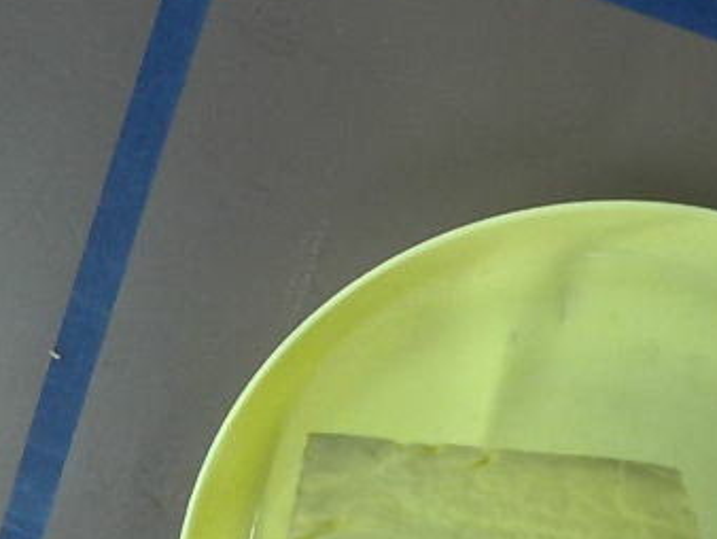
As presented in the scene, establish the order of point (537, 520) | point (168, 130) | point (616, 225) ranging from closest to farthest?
point (537, 520)
point (616, 225)
point (168, 130)

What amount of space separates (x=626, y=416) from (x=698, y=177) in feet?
0.179

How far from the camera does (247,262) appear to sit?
223 mm

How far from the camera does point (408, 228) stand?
219mm

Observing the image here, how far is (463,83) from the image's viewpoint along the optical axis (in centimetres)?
21.6

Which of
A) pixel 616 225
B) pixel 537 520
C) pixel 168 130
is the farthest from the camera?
pixel 168 130

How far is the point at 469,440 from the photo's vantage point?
0.709 ft

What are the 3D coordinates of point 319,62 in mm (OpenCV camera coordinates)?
(-8, -45, 219)

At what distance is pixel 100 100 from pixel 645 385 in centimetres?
13.5

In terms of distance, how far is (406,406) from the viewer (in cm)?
21.7

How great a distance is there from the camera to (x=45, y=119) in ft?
0.739

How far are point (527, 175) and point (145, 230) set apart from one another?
0.086 metres

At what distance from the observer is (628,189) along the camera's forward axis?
213mm

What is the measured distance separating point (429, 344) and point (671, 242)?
56 millimetres

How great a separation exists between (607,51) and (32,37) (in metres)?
0.125

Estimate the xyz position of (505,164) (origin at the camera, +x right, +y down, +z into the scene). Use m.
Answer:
(0.032, -0.023, 0.216)

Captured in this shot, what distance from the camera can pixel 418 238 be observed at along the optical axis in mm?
219

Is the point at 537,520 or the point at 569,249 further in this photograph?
the point at 569,249

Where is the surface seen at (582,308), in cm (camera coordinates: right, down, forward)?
(4.9, 0.8, 21.1)

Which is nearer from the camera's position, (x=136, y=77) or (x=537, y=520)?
(x=537, y=520)

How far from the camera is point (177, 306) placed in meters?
0.225

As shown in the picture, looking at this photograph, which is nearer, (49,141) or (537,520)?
(537,520)
